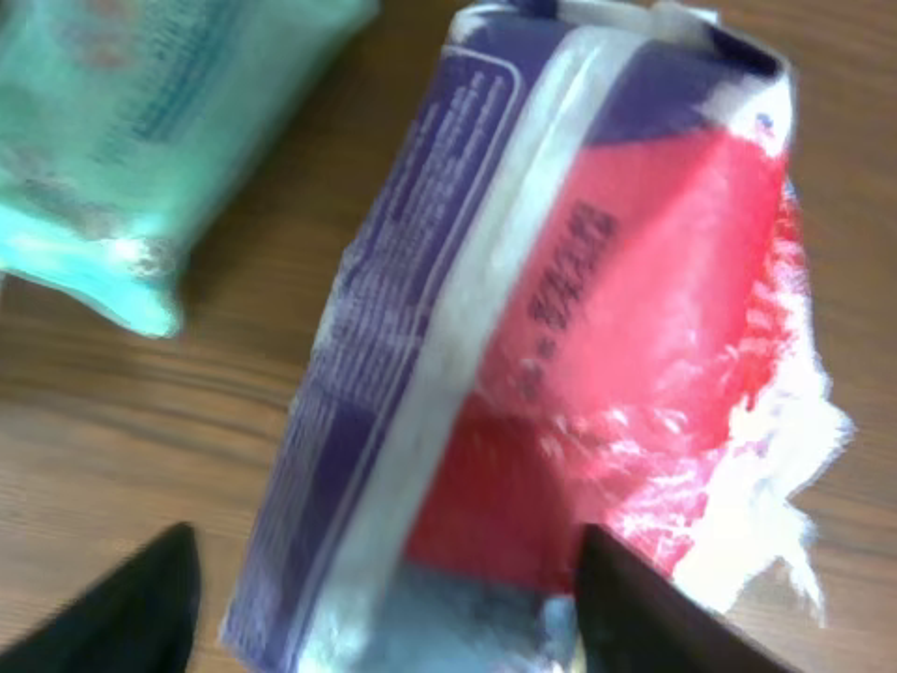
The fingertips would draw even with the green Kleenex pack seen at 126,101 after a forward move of 3.6 inches.
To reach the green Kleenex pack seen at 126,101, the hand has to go left.
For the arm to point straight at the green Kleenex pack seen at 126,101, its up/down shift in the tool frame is 2.4 inches up.
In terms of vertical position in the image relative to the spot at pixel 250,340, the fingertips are further down.
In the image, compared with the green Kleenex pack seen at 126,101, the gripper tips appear lower.
